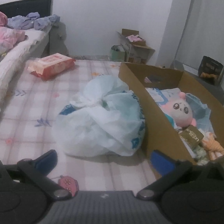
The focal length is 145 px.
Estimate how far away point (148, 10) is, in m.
1.468
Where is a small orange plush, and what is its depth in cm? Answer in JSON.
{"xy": [214, 145], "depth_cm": 31.5}
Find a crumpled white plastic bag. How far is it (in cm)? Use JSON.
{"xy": [103, 120], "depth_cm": 26.5}
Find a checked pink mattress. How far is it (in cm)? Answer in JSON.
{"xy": [29, 109], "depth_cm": 38.7}
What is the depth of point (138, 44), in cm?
161.9
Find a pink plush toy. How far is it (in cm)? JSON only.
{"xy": [183, 109], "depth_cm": 37.3}
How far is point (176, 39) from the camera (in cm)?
141.3
